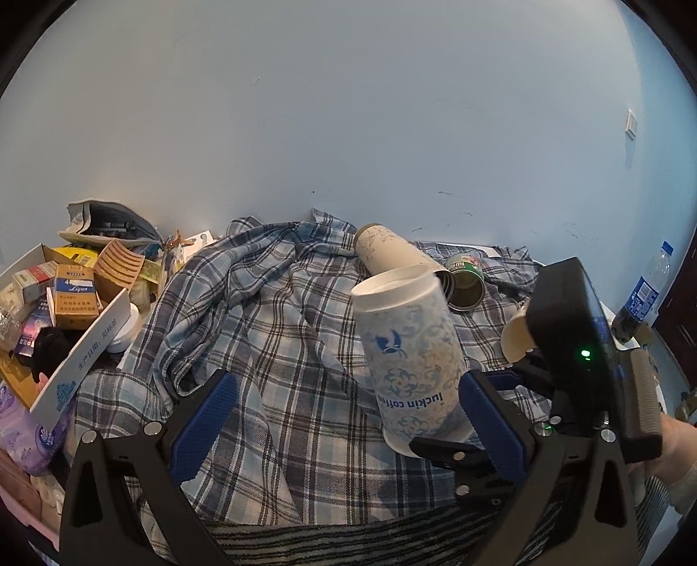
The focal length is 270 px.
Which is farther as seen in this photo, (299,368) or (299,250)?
(299,250)

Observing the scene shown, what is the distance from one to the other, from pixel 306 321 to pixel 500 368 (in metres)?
0.26

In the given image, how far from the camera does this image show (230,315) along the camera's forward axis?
298 mm

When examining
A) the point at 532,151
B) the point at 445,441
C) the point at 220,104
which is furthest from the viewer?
the point at 532,151

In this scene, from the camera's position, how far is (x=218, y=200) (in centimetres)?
43.0

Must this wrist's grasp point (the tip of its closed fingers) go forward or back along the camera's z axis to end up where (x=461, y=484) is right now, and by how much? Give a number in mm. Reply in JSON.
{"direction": "back", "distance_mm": 22}

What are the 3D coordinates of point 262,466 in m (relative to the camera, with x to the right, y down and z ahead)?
(-0.070, 0.140, 0.177)

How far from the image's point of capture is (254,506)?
158 millimetres

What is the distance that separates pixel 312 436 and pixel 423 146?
48.1 centimetres

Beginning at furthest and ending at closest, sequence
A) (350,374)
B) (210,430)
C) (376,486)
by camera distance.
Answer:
(350,374) → (376,486) → (210,430)

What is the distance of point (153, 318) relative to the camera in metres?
0.23

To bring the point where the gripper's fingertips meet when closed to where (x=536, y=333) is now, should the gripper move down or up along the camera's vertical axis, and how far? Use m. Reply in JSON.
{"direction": "up", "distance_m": 0.018}

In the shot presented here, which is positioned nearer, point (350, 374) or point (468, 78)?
point (350, 374)

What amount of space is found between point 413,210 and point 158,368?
495 millimetres

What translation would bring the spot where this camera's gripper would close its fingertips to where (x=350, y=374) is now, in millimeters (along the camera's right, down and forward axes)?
(2, 46, 130)

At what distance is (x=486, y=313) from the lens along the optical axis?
0.38 metres

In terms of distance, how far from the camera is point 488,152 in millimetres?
437

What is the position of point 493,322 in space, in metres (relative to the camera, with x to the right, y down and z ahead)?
(0.223, 0.044, 0.367)

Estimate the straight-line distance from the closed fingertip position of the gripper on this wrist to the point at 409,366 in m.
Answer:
0.05

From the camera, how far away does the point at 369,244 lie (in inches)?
15.48

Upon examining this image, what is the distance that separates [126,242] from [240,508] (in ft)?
1.35

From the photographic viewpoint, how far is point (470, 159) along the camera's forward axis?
44.5 cm

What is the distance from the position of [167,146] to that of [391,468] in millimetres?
568

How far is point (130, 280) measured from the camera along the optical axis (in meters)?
0.29

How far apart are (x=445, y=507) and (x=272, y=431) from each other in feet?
0.56

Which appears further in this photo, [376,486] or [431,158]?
[431,158]

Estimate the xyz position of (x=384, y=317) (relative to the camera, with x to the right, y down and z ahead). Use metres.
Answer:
(0.022, 0.014, 0.163)
